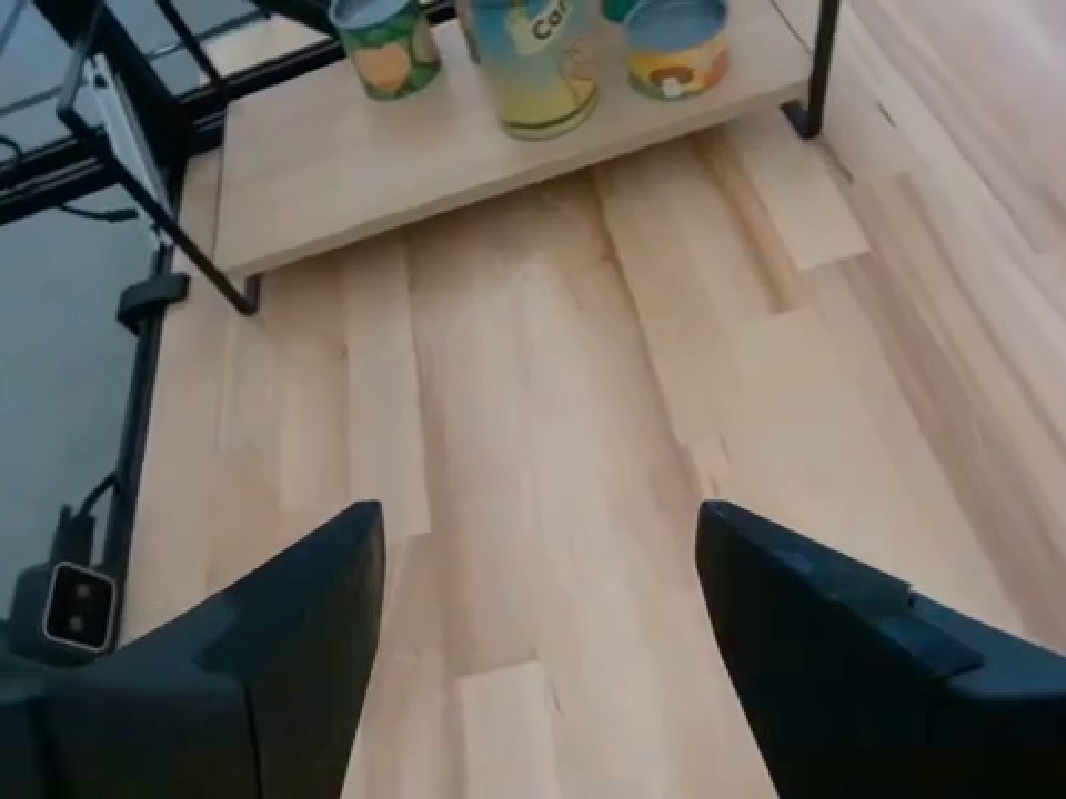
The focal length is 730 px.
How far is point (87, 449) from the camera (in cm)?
50.2
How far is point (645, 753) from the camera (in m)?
0.312
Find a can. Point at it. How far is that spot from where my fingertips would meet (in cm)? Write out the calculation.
Where the fingertips would meet: pixel (551, 528), depth ≈ 10.9 cm
Can: pixel (556, 96), depth ≈ 43.9 cm
Forward = object depth - fingertip depth = 43.9 - 10.9 = 33.0 cm
Right of the fingertips ≈ 3.5 cm
Down from the fingertips ≈ -20.6 cm
Total distance = √(forward² + right² + down²) = √(33.0² + 3.5² + (-20.6)²) = 39.1 cm
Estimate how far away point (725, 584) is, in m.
0.098
